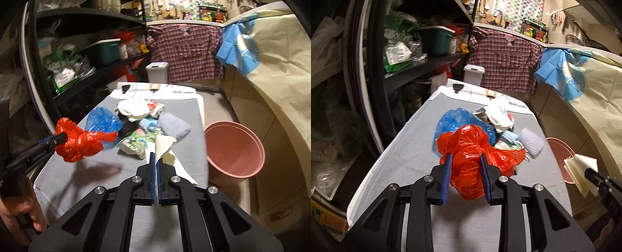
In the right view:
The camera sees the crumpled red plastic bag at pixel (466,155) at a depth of 11.4 cm.
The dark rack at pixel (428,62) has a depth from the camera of 38.6 cm.
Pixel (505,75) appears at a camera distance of 118.0 cm.
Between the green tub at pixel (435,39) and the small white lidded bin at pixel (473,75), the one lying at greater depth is the small white lidded bin.
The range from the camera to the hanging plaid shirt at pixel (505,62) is 109.3 cm.
